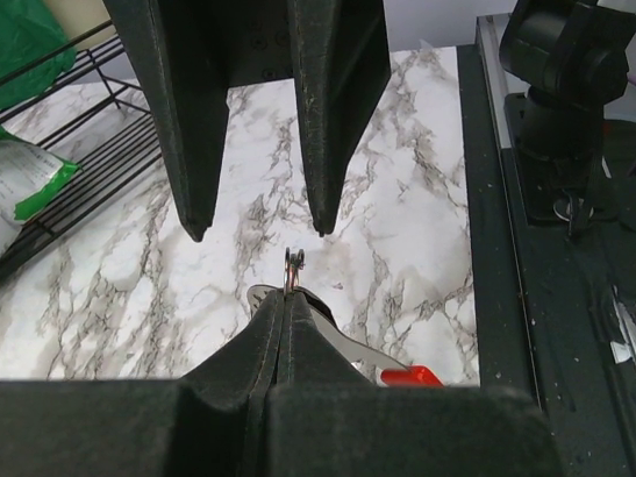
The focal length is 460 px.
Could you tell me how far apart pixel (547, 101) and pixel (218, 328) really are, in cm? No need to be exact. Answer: About 34 cm
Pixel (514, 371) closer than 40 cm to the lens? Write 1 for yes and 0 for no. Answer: 1
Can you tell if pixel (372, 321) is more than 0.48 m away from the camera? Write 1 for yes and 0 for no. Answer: 0
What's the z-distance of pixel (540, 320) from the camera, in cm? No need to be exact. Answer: About 34 cm
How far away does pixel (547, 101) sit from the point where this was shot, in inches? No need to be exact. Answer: About 16 in
